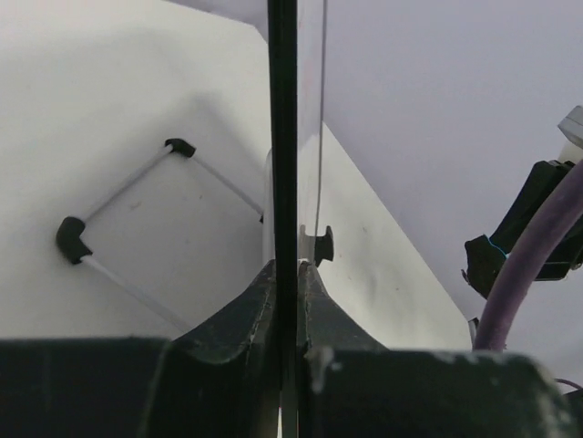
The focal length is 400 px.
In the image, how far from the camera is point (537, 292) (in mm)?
763

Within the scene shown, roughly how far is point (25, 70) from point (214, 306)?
7.27 inches

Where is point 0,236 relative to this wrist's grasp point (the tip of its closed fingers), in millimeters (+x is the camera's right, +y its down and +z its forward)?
(-131, -11, 31)

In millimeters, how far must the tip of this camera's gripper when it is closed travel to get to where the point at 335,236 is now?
325

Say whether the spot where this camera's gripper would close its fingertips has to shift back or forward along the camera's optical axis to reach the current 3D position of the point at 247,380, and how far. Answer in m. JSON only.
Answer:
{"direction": "back", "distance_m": 0.084}

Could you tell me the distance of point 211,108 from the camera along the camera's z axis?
0.402m

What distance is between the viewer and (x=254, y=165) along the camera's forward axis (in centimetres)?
40.7

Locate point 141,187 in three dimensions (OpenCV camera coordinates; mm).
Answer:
(-100, -21, 266)

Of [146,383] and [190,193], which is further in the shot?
[190,193]

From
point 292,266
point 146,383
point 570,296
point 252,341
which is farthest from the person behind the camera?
point 570,296

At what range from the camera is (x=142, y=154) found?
0.284 m

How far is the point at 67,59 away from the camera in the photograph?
276mm

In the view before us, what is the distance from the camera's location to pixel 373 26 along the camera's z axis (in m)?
0.690

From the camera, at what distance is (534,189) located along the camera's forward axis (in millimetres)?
381

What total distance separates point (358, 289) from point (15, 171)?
0.340 m

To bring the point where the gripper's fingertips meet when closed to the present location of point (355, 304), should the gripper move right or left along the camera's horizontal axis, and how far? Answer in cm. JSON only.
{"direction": "right", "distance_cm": 6.9}

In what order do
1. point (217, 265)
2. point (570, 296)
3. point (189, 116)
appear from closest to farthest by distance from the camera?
point (217, 265)
point (189, 116)
point (570, 296)

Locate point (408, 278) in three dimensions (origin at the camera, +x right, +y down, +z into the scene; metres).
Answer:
(0.183, 0.093, 0.609)

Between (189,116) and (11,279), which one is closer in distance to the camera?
(11,279)

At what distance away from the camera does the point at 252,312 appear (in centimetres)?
9.5

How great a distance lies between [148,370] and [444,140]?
760 millimetres

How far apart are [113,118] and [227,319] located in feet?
0.782

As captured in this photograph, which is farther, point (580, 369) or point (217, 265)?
point (580, 369)

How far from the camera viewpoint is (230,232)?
318 millimetres

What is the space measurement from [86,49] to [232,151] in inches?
5.69

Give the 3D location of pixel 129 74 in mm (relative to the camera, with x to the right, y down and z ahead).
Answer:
(-130, -117, 322)

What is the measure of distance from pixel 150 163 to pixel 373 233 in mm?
383
